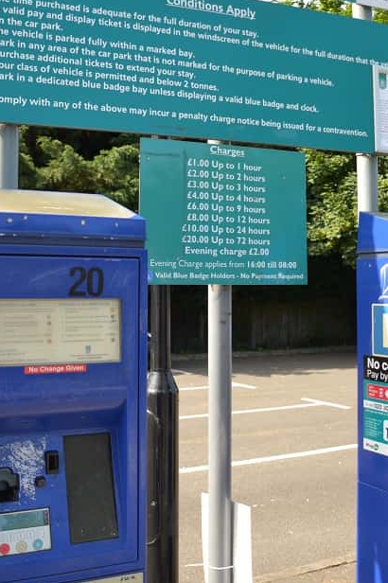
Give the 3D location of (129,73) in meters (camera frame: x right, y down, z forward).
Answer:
(-0.28, -0.95, 3.08)

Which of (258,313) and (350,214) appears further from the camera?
(258,313)

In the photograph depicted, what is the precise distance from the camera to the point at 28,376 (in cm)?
237

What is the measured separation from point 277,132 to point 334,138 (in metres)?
0.34

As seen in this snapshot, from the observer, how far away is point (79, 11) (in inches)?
117

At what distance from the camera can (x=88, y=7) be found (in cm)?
299

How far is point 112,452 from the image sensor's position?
2.55m

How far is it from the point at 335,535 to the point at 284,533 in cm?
41

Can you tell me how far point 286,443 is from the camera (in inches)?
364

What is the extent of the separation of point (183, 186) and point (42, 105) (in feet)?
2.38

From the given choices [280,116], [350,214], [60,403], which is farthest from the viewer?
[350,214]

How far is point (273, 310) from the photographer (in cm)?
2286

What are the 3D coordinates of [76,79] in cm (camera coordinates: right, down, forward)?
(-49, -89, 296)

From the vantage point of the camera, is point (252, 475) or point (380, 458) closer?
point (380, 458)

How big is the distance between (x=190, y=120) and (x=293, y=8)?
0.85m

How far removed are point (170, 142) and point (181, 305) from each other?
17.9 metres

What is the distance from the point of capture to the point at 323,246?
1951 centimetres

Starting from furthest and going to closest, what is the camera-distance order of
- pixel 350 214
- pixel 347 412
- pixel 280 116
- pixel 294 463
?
1. pixel 350 214
2. pixel 347 412
3. pixel 294 463
4. pixel 280 116

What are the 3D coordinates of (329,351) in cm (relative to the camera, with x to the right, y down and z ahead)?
(430, 189, 2313)

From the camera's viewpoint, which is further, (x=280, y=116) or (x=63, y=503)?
(x=280, y=116)

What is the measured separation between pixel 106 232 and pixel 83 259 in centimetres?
13

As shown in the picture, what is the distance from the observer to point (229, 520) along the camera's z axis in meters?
3.37

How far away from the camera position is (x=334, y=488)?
7338mm
